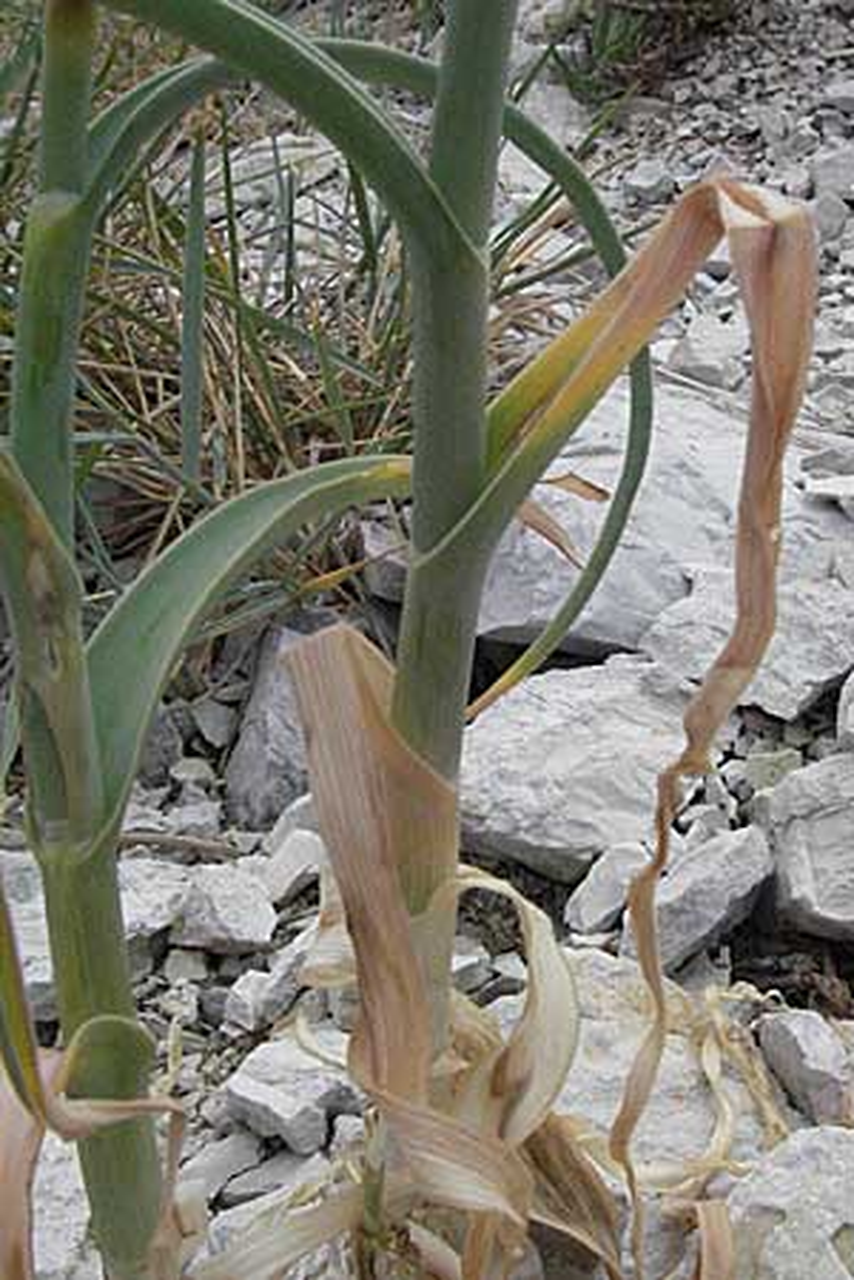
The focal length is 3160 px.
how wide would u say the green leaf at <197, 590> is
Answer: Approx. 14mm
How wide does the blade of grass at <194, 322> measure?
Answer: Approx. 5mm
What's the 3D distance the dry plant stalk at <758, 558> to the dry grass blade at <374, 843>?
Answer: Approx. 104mm
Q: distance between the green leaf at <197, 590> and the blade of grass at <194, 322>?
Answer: Approx. 159mm
